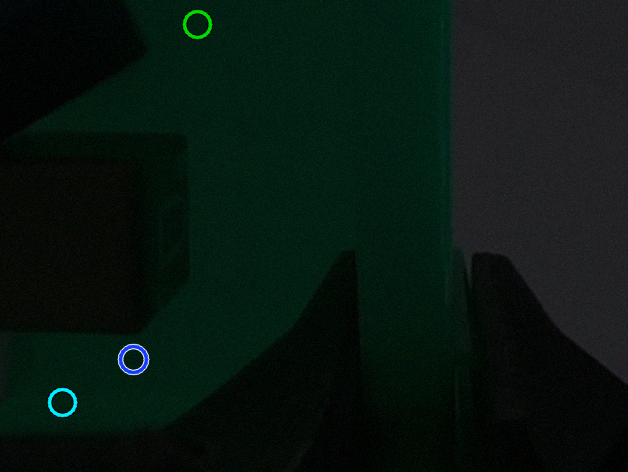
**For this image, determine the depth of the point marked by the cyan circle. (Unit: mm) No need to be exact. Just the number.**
235

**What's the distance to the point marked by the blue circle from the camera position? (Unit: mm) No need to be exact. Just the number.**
235

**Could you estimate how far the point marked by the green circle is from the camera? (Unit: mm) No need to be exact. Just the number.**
220

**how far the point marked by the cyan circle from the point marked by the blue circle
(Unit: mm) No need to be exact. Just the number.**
19

